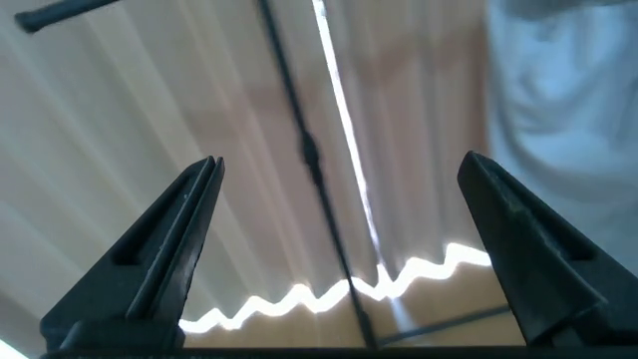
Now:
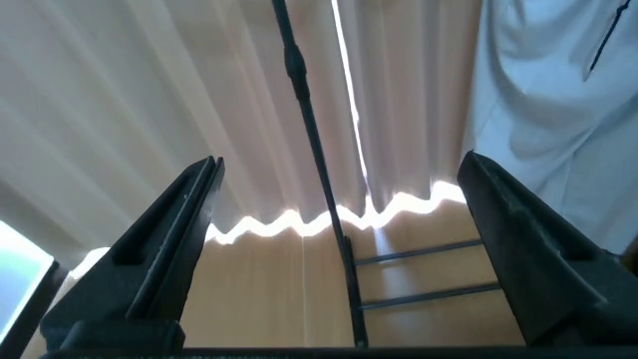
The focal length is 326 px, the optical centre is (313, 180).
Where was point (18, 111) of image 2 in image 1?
[19, 205]
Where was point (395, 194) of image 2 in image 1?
[408, 260]
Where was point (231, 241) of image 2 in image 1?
[238, 326]
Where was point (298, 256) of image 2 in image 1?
[312, 337]
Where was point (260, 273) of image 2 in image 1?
out of view
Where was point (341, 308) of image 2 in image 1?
out of view
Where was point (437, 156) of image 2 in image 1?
[448, 218]
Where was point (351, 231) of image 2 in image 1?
[367, 304]
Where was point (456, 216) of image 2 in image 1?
[475, 280]
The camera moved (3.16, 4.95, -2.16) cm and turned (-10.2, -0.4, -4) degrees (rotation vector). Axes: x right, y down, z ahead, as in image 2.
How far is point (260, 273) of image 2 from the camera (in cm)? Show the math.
In image 1: out of view, so can't triangulate
Depth ≈ 120.5 cm
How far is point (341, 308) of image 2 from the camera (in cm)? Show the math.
In image 1: out of view, so can't triangulate
Depth ≈ 105.0 cm
